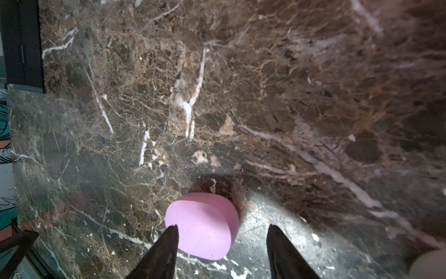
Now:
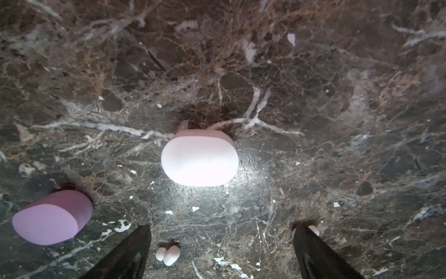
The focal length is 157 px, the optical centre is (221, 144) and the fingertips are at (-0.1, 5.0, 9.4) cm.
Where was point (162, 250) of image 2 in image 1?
out of view
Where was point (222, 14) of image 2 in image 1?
out of view
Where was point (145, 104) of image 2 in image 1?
[420, 179]
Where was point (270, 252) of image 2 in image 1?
out of view
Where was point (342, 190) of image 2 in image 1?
out of view
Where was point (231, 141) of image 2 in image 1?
out of view
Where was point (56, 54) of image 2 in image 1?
[336, 70]
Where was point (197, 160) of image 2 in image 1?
out of view
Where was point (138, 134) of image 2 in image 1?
[368, 204]
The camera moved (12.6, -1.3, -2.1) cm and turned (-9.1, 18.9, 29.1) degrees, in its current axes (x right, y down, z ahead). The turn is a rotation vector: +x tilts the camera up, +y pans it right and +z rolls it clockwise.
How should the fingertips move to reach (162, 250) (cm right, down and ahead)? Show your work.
In image 1: out of view, so can't triangulate
Estimated depth ≈ 17.9 cm
Right of the camera ≈ -6.8 cm
Down from the camera ≈ 11.3 cm
From the fingertips = (right, down, depth) − fingertips = (-6.8, 11.3, 17.9) − (-0.1, 5.0, 9.4) = (-6.7, 6.3, 8.5) cm
Between the fingers? no
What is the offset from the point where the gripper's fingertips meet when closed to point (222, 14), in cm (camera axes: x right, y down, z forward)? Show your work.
In image 1: out of view, so can't triangulate
Estimated depth ≈ 10.7 cm
Right of the camera ≈ 0.1 cm
Down from the camera ≈ -8.4 cm
From the fingertips = (right, down, depth) − fingertips = (0.1, -8.4, 10.7) − (-0.1, 5.0, 9.4) = (0.2, -13.4, 1.3) cm
Between the fingers? no
